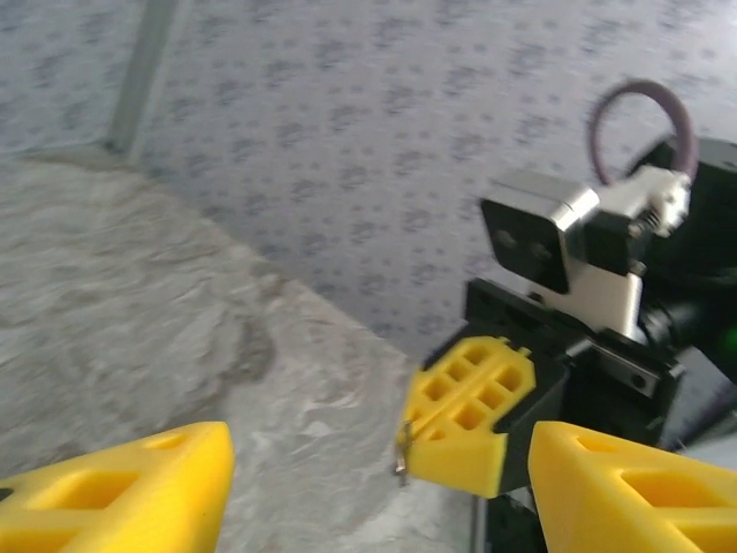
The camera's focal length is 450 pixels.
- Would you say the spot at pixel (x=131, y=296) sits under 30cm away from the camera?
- no
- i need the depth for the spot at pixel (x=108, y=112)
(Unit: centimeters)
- 69.8cm
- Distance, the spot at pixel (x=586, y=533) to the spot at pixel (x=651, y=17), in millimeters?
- 626mm
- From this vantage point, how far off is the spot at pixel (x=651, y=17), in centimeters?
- 51.0cm
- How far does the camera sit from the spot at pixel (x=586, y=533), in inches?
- 2.7in
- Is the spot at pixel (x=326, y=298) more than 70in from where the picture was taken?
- no
